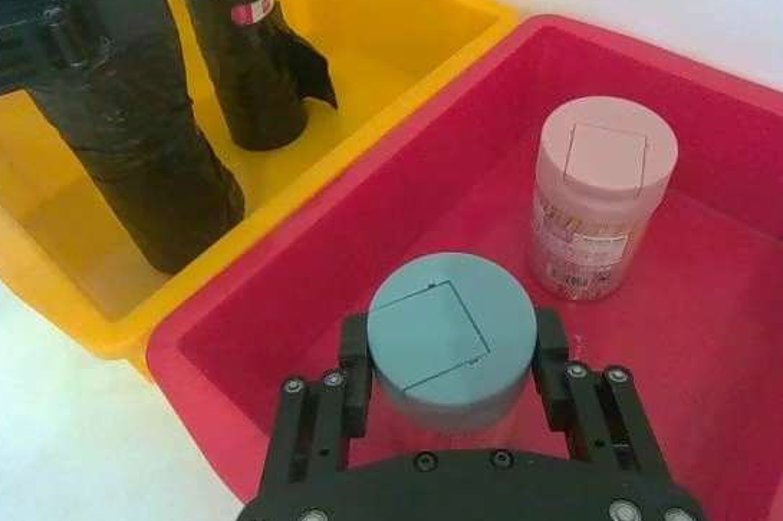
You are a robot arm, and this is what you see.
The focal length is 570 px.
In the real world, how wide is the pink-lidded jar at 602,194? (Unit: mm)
~46mm

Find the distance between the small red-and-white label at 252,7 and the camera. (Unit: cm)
~25.7cm

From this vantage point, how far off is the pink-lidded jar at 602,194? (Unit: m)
~0.197m

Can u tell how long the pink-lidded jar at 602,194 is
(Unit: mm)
~85mm

